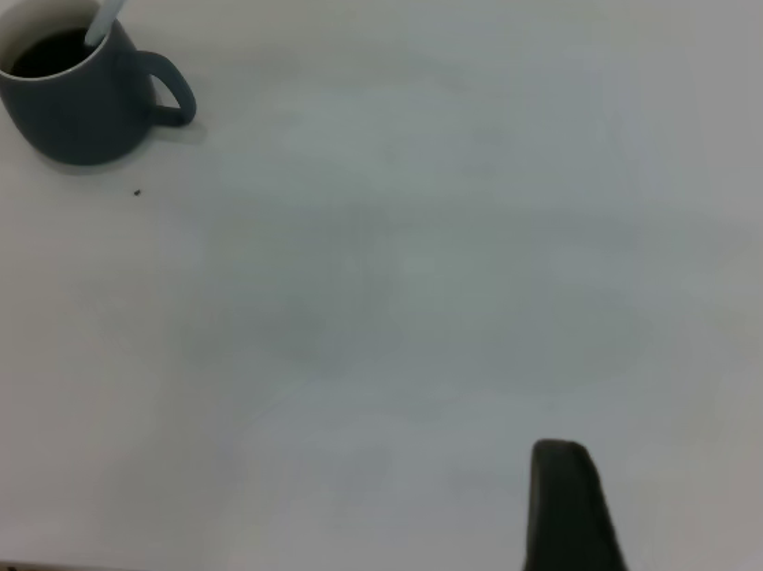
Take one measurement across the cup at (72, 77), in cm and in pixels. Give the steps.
Actual size ≈ 9.2 cm
Opposite edges: (7, 110), (134, 47)
Apparent size = sqrt((134 - 7)^2 + (110 - 47)^2) = 142 px
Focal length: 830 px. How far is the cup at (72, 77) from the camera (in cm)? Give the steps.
Depth = focal length * actual size / apparent size = 830 * 9.2 / 142 = 53.8 cm
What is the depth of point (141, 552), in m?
0.448
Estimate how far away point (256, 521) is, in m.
0.457
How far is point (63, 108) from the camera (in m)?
0.535
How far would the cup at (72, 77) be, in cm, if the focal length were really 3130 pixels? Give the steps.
Depth = focal length * actual size / apparent size = 3130 * 9.2 / 142 = 202.8 cm
